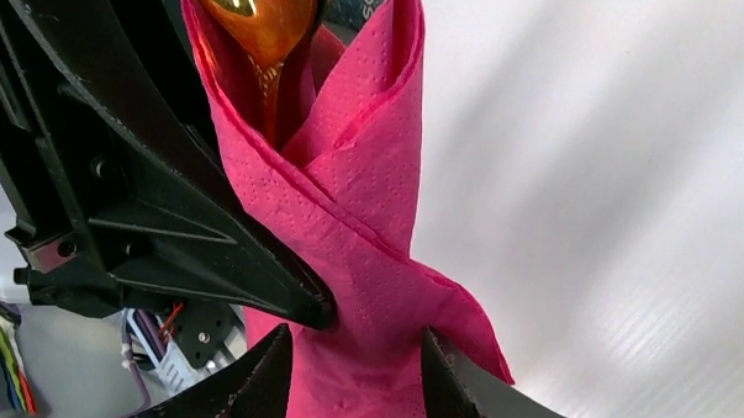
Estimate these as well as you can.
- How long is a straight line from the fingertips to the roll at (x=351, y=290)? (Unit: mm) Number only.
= 23
